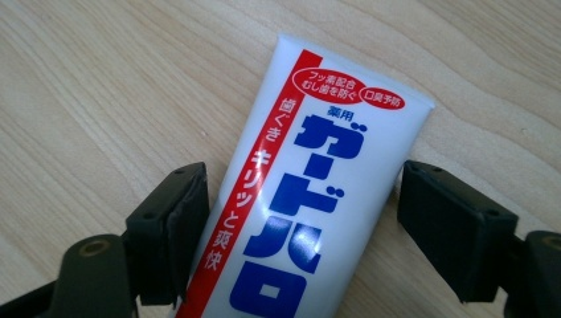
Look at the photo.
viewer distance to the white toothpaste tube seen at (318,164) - 0.09 metres
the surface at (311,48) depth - 0.10 metres
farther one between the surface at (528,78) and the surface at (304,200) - the surface at (528,78)
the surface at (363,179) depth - 0.09 metres
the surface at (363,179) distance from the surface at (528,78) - 0.08 metres
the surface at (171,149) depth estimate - 0.11 metres
